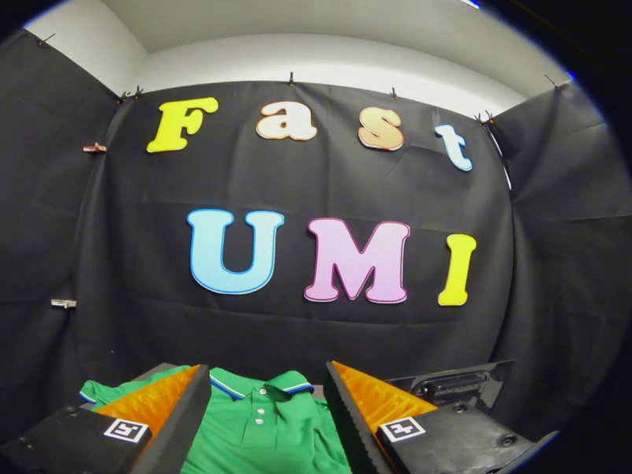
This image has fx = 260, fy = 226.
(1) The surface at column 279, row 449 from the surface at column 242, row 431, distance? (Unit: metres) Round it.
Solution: It's about 0.05 m.
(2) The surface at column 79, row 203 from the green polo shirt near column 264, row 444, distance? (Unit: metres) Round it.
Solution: It's about 1.04 m.
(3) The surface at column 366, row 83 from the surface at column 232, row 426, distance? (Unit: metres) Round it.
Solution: It's about 1.45 m.
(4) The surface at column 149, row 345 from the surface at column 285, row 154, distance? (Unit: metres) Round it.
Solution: It's about 0.93 m.
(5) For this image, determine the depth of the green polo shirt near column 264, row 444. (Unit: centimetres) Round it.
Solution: The camera is 16 cm from the green polo shirt near column 264, row 444.
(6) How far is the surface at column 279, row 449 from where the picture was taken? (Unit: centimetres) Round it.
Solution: Maybe 15 cm.
